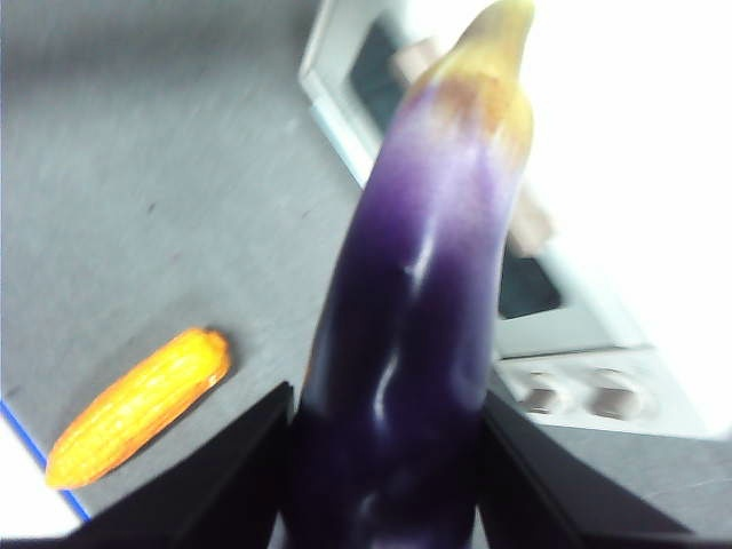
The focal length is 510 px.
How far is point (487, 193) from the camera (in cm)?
10.8
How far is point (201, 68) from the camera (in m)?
0.436
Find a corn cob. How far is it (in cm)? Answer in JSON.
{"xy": [137, 406], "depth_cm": 33.5}
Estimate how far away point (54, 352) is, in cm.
36.2
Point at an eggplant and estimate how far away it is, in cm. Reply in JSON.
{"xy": [422, 286], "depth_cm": 10.0}
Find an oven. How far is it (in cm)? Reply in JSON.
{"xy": [549, 333], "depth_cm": 35.7}
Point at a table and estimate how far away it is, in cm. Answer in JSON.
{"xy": [137, 206], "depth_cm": 40.0}
